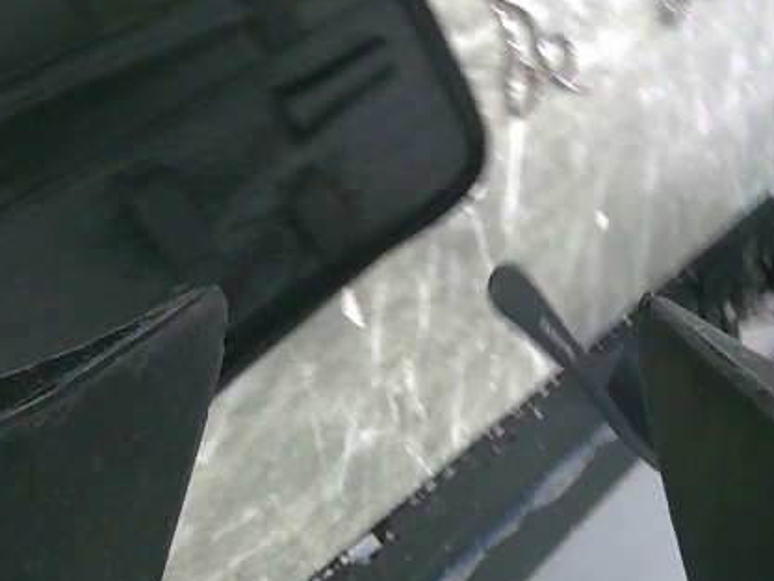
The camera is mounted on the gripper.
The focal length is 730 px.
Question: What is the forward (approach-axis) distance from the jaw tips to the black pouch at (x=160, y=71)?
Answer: 11.5 cm

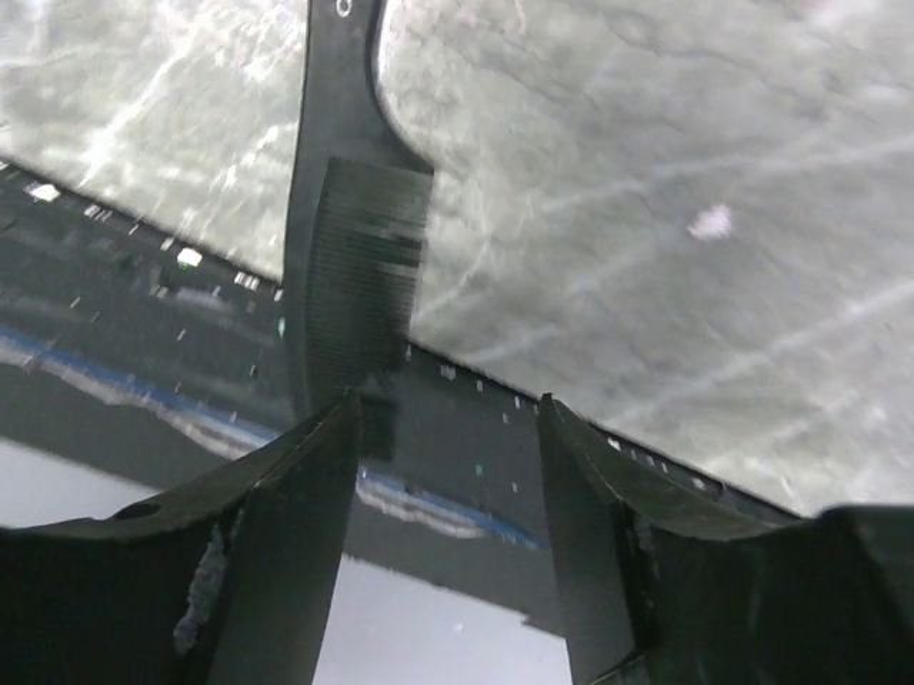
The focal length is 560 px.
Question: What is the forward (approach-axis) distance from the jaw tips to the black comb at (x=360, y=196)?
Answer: 3.5 cm

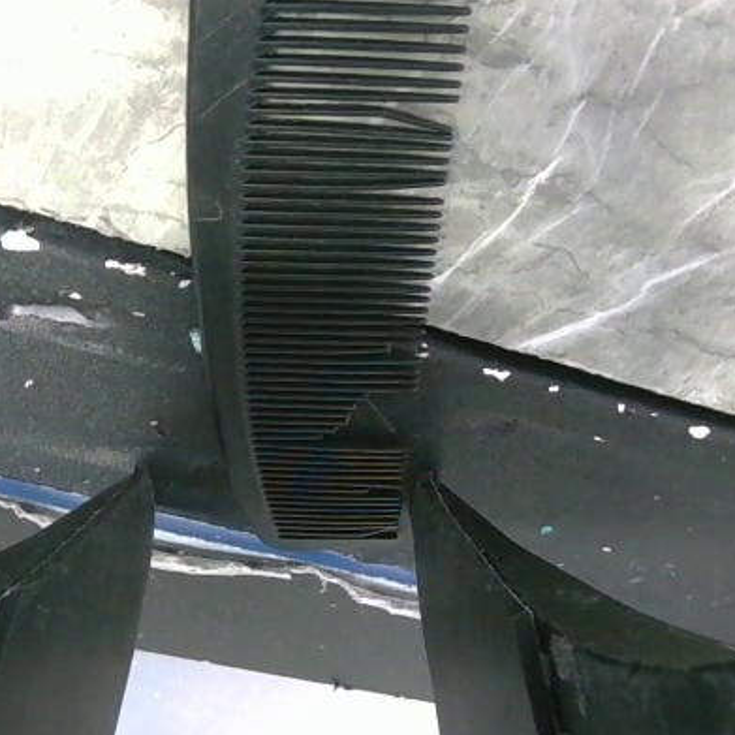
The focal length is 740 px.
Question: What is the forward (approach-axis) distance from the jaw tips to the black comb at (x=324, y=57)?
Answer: 0.9 cm

